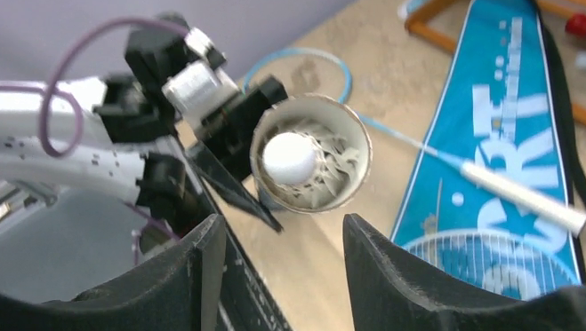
Depth-wise, the surface at (305, 109) or the surface at (228, 326): which comes first?
the surface at (305, 109)
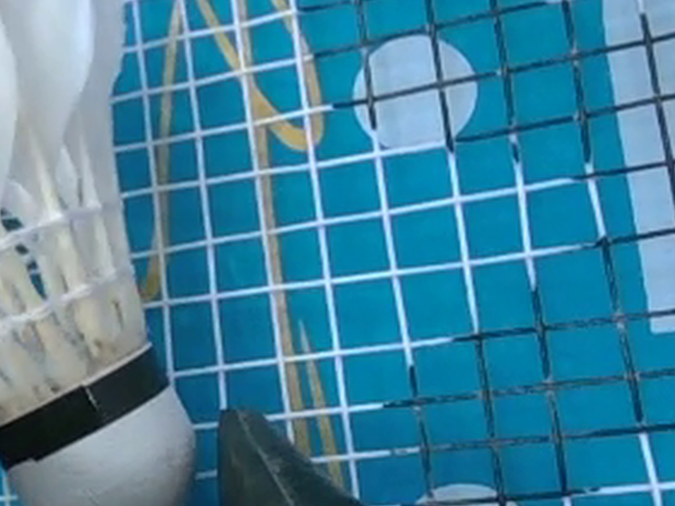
Depth-wise, the surface at (514, 384) or the surface at (249, 473): which comes first?
the surface at (249, 473)
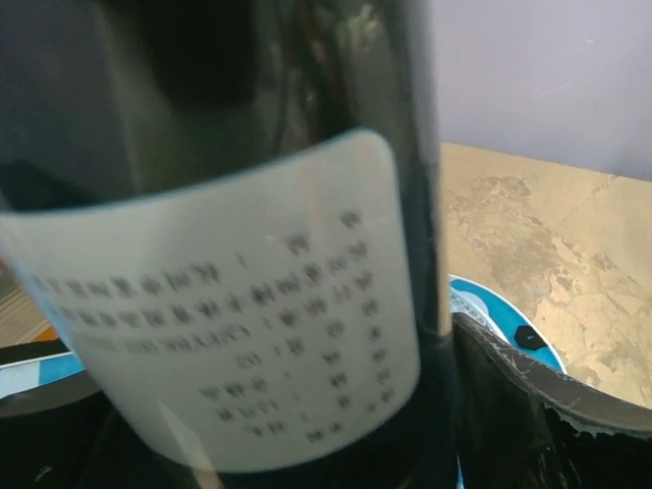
Depth-wise, the surface at (597, 273) or the surface at (584, 209): which comes first?
the surface at (597, 273)
